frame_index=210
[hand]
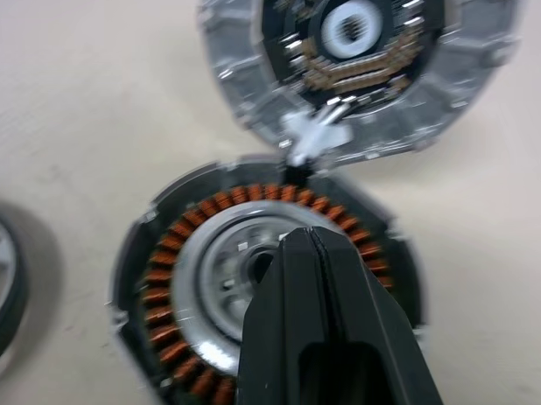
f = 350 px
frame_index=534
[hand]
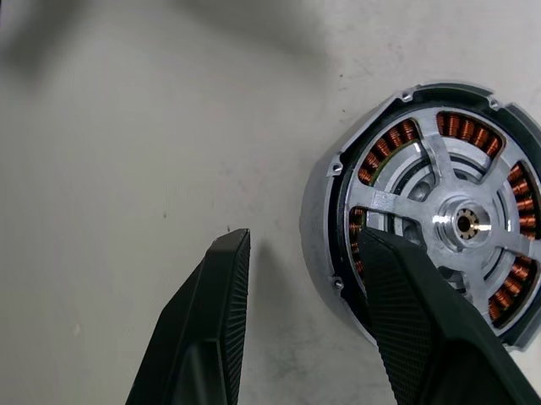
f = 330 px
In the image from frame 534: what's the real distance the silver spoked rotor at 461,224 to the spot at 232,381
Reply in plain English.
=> The actual distance between the silver spoked rotor at 461,224 and the spot at 232,381 is close to 9.4 centimeters.
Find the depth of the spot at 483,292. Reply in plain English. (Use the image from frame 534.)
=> The z-distance from the camera to the spot at 483,292 is 11.4 centimeters.
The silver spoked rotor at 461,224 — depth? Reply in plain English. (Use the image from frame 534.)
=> Measured from the camera, the silver spoked rotor at 461,224 is 11.6 centimeters away.
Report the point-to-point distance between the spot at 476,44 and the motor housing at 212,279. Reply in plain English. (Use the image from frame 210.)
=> Straight-line distance, the spot at 476,44 to the motor housing at 212,279: 11.1 centimeters.
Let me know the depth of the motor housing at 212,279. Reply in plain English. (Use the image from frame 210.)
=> Relative to the camera, the motor housing at 212,279 sits at a depth of 10.9 centimeters.
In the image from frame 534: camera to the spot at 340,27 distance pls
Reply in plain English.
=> Measured from the camera, the spot at 340,27 is 14.4 centimeters away.
